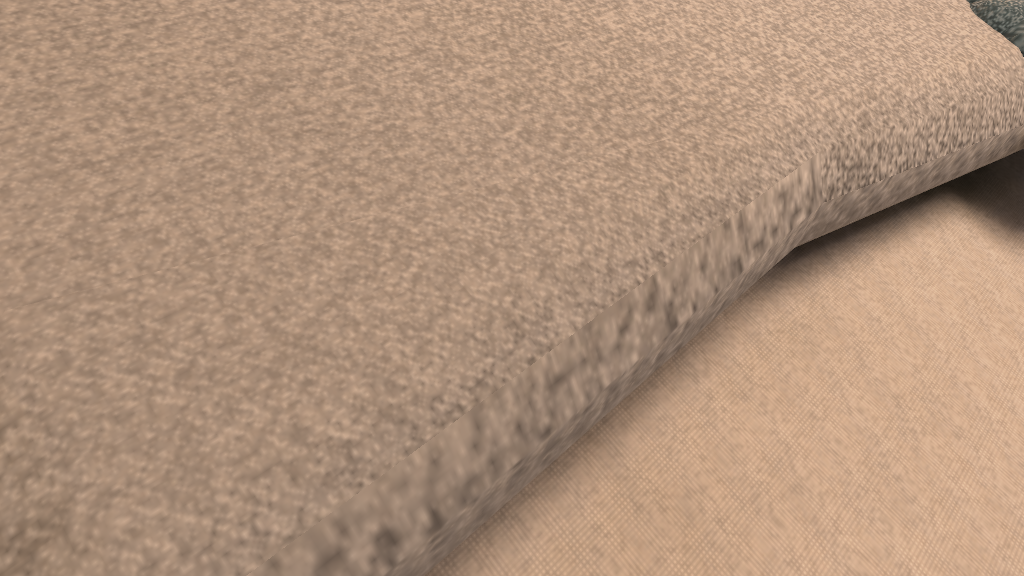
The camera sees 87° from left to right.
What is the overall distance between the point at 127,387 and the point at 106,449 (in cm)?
1.9

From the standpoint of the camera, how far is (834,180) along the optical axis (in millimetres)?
345

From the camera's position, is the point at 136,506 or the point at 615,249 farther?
the point at 615,249

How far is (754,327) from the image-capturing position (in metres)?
0.405

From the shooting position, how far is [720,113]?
31.7 cm

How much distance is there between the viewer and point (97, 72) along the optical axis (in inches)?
9.17

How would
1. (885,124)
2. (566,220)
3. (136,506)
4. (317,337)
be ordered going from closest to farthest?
(136,506) → (317,337) → (566,220) → (885,124)

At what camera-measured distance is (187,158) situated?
0.219 meters

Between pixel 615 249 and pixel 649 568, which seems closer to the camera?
pixel 615 249

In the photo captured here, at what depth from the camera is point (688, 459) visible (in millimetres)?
336

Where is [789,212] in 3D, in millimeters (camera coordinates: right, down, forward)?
(165, -45, 319)

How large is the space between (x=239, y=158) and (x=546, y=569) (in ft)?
0.821

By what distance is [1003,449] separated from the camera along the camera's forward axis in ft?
1.290

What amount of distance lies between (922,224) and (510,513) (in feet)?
1.610

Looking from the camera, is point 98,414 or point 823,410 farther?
point 823,410

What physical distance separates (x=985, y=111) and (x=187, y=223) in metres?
0.555

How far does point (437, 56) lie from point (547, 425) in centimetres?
20.1

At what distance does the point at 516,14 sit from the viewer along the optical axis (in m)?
0.327

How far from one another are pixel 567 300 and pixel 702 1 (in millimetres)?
288

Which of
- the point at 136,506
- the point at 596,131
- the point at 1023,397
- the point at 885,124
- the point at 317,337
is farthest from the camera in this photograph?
the point at 1023,397

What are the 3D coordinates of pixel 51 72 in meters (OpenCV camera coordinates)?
(-0.195, -0.091, 0.228)

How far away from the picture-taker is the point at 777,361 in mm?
392

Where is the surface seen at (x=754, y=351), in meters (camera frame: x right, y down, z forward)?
(0.177, 0.046, 0.393)
